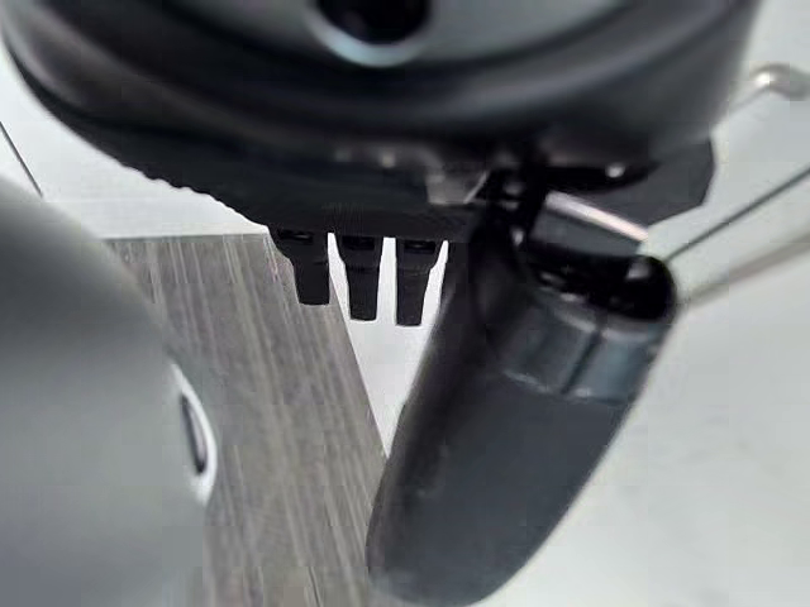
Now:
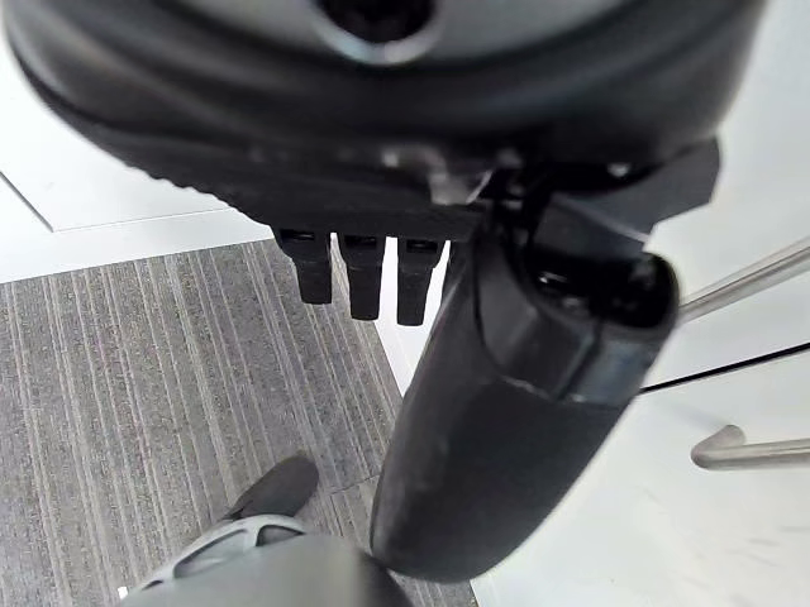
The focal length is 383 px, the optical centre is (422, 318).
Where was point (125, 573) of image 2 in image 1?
hidden
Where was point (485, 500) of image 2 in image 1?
on the gripper
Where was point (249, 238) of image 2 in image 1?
[230, 229]
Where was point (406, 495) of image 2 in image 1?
on the gripper
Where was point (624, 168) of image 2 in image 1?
on the gripper
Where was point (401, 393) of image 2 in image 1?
[365, 383]
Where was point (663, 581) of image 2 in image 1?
hidden
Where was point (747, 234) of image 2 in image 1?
hidden
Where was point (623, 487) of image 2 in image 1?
hidden
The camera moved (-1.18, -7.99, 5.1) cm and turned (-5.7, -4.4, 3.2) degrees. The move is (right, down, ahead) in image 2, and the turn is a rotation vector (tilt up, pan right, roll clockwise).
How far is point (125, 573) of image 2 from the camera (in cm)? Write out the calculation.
Match in image 1: hidden, so can't triangulate
Depth by eye ≈ 49.3 cm
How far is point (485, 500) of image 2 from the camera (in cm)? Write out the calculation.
Match in image 1: it moves with the camera, so can't triangulate
Depth by eye ≈ 6.5 cm
